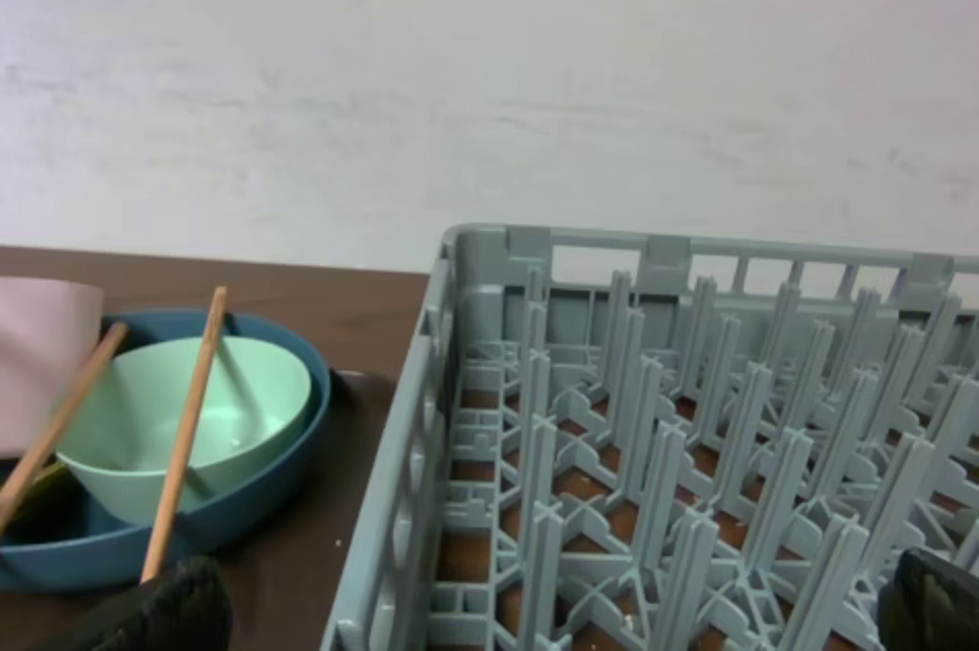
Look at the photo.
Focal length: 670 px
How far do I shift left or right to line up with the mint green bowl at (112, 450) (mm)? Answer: left 225
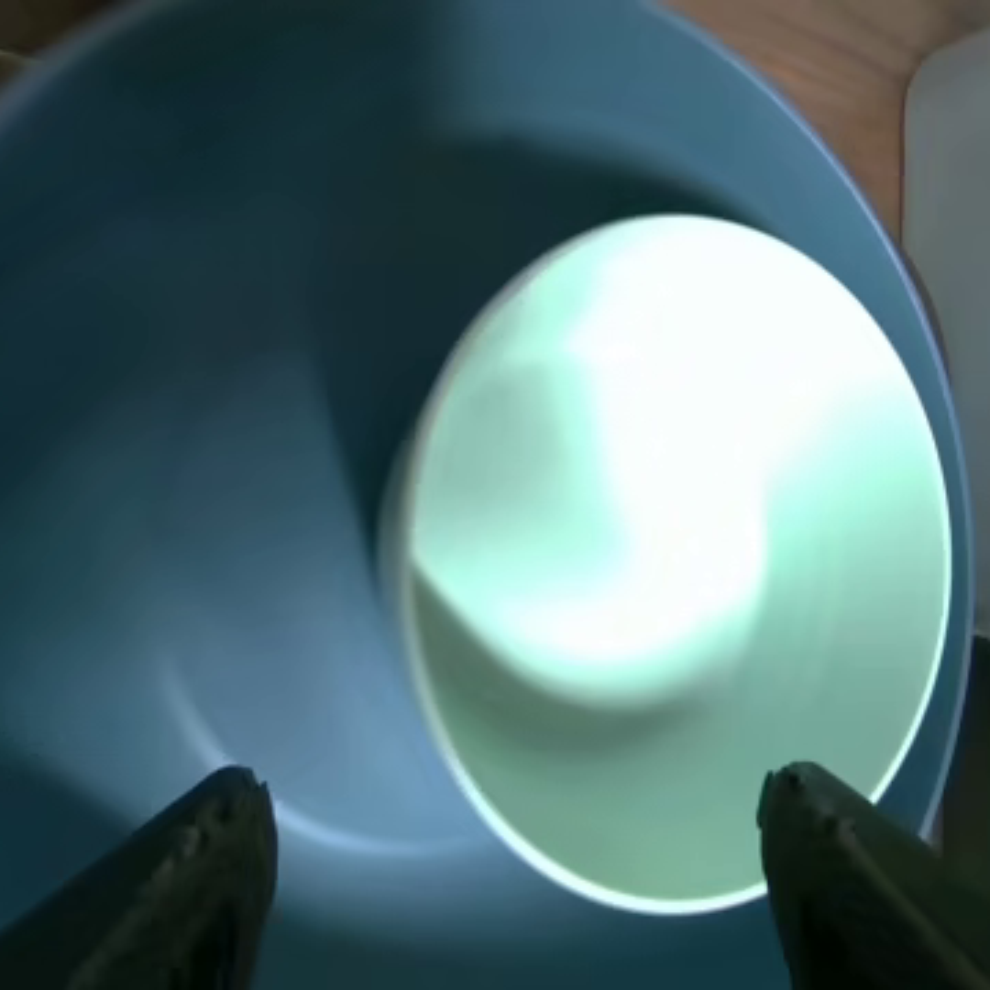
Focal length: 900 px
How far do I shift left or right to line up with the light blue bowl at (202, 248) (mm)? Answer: left 50
